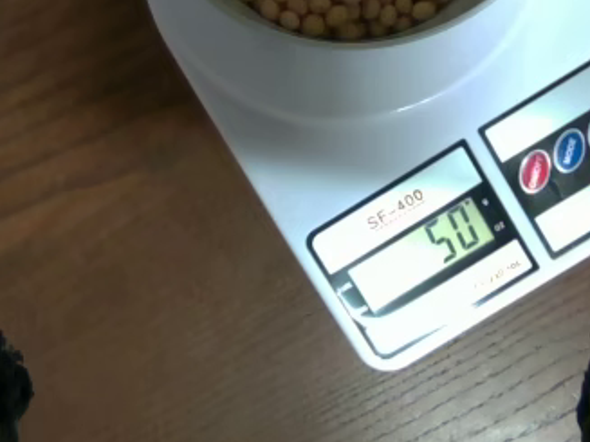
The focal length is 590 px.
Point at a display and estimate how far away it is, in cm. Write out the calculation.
Position in the image: (441, 242)
Opposite edges: (361, 290), (483, 217)
Size in the image = √((483 − 361)² + (290 − 217)²) = 142 px
True size ≈ 5.1 cm
Depth = focal length × true size ÷ size in the image = 590 × 5.1 ÷ 142 = 21.2 cm
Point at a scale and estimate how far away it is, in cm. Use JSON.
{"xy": [450, 195], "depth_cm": 21.0}
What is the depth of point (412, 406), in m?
0.229
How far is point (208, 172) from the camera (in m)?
0.235
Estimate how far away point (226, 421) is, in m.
0.233
